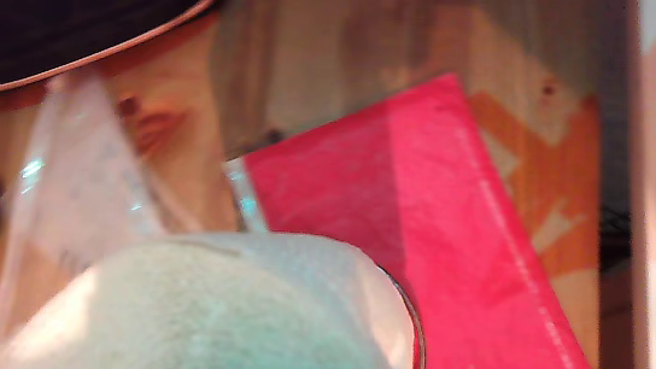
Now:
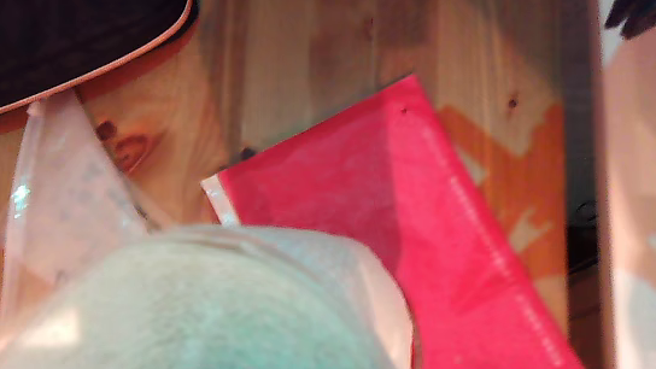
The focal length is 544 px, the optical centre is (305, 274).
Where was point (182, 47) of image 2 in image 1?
[211, 24]
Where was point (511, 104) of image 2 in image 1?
[547, 92]
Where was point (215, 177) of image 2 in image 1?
[236, 161]
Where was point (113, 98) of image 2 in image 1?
[137, 75]
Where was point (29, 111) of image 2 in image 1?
[50, 85]
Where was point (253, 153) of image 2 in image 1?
[279, 138]
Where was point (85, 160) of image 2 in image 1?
[105, 137]
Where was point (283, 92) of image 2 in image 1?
[311, 74]
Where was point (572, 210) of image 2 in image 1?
[606, 203]
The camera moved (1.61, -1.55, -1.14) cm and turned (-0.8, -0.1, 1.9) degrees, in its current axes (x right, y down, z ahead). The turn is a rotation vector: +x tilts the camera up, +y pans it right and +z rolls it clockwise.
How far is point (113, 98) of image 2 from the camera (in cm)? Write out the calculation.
Match in image 1: (137, 75)
Lens distortion: small
Without the rotation = (137, 75) rotated by (0.8, 0.1, -1.9) degrees = (131, 72)
Disparity in y = 72 - 98 = -26 px
Pixels from centre = 72 - 274 = -202 px
Depth = (focal length × move down - pixels from centre × move ahead) / disparity = (544 × (-1.55) - (-202) × (-1.14)) / (-26) = (-843.2 - 230.28) / (-26) = -1073.48 / (-26) = 41.3 cm
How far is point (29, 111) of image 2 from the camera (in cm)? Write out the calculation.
Match in image 1: (50, 85)
Lens distortion: small
Without the rotation = (50, 85) rotated by (0.8, 0.1, -1.9) degrees = (44, 85)
Disparity in y = 85 - 111 = -26 px
Pixels from centre = 85 - 274 = -189 px
Depth = (focal length × move down - pixels from centre × move ahead) / disparity = (544 × (-1.55) - (-189) × (-1.14)) / (-26) = (-843.2 - 215.46) / (-26) = -1058.66 / (-26) = 40.7 cm
